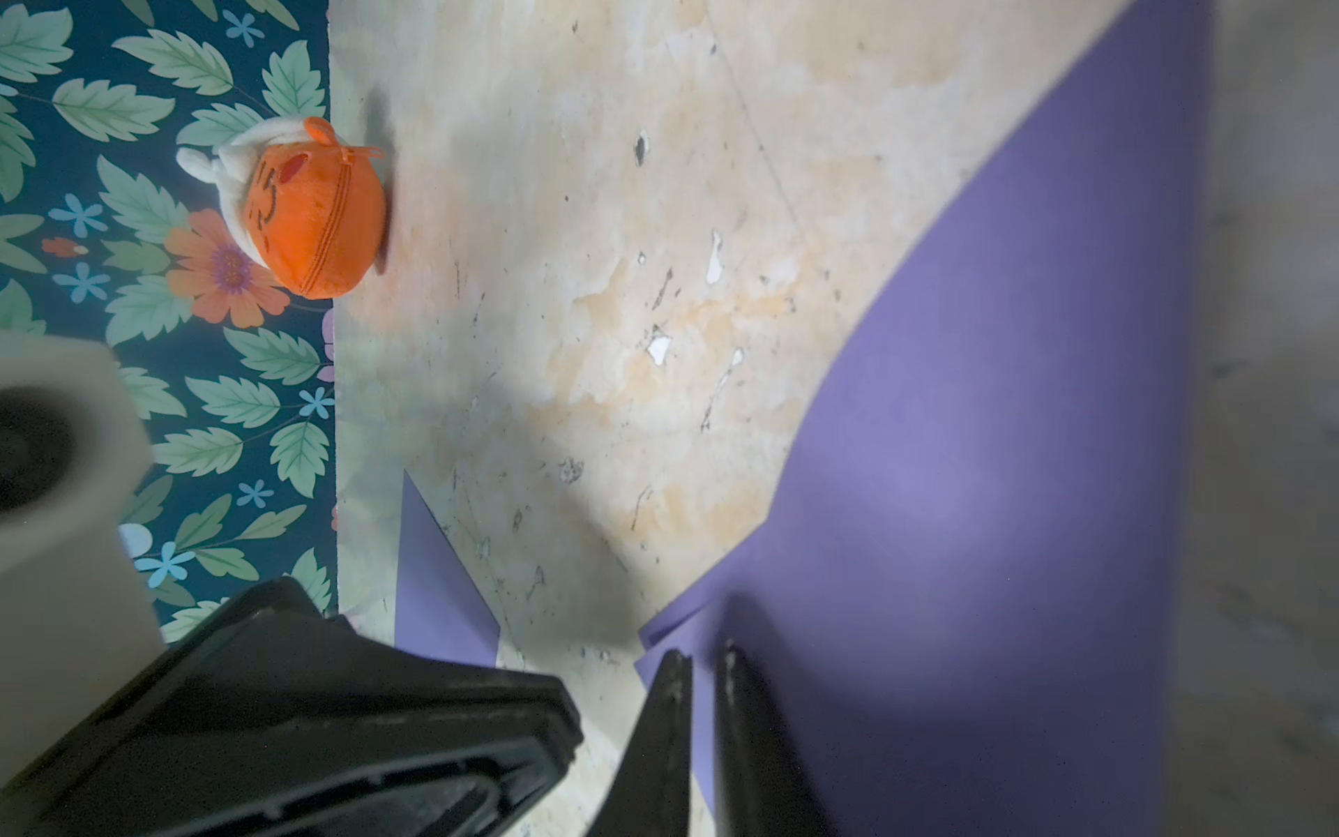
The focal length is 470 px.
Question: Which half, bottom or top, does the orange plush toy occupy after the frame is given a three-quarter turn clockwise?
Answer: Bottom.

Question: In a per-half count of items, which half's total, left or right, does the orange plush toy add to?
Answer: Left.

